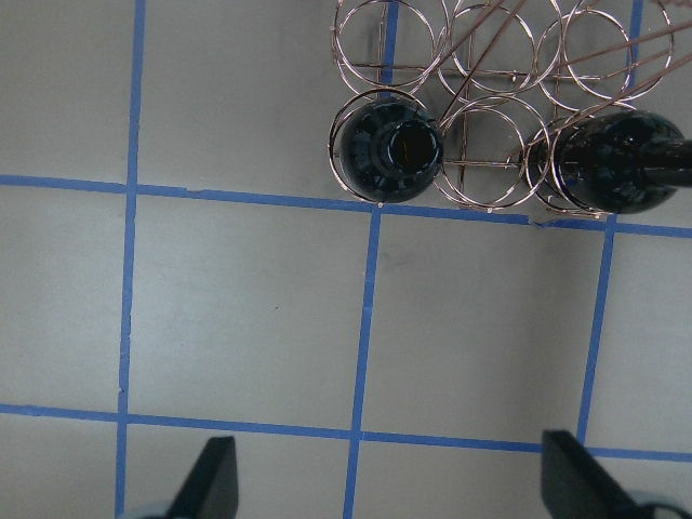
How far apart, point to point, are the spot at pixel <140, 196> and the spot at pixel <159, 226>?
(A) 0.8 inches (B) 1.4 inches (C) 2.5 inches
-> (B)
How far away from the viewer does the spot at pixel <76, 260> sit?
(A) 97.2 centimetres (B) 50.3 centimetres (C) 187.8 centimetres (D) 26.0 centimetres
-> (B)
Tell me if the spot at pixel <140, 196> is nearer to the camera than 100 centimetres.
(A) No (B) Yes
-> (B)
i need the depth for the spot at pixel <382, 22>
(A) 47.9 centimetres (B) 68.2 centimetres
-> (A)
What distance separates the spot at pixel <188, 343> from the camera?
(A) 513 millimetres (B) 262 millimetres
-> (A)
